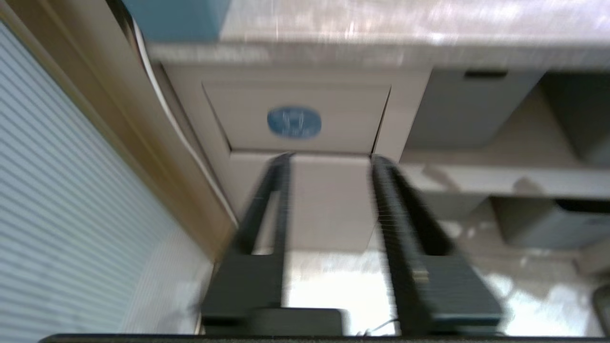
From where the camera sits, does the surface at (175,172) lie nearer than the surface at (543,34)? Reply YES or NO.
NO
Depth estimate for the surface at (543,301), please.
102.5 cm
between the surface at (368,133) and the surface at (233,179) which is further from camera
The surface at (233,179)
How far away does the surface at (312,158) sit from the point where this was shot?
67.1 cm
How far does the surface at (391,137) lie from the point of view of this shot?
58.8 cm
